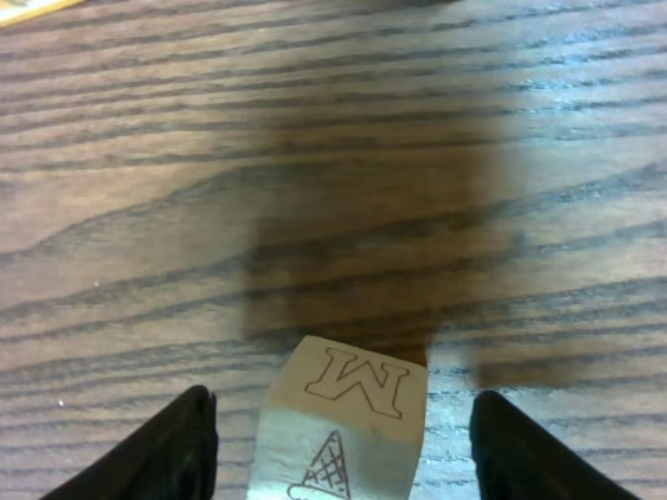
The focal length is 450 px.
[INFO] distance camera to the whitish cube at (352,378): 9.2 cm
[INFO] pixel (93,432) distance to camera: 13.6 cm
[INFO] farther from lens, pixel (202,99) or pixel (591,24): Pixel (202,99)
[INFO] estimated depth of pixel (541,39): 8.6 cm
[INFO] pixel (195,257) distance from lens: 11.4 cm
[INFO] the whitish cube at (352,378) → pixel (541,39) length: 7.7 cm
[INFO] straight-line distance pixel (202,99) to pixel (93,432): 10.2 cm
